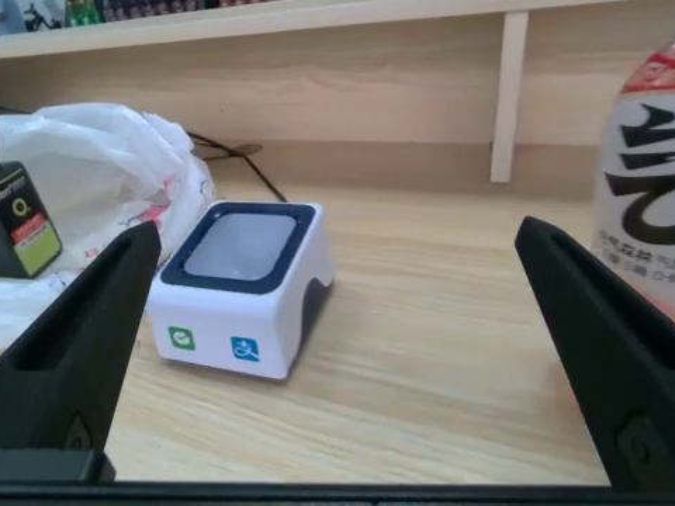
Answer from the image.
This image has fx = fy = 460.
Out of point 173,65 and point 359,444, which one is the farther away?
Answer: Point 173,65.
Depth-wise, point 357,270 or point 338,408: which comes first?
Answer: Point 338,408.
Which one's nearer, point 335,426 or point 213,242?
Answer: Point 335,426.
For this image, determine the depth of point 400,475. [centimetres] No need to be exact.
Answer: 24 cm.
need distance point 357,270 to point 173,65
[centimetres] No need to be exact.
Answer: 44 cm.
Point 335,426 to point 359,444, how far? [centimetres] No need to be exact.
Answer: 2 cm.
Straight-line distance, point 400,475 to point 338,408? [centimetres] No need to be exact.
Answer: 5 cm.
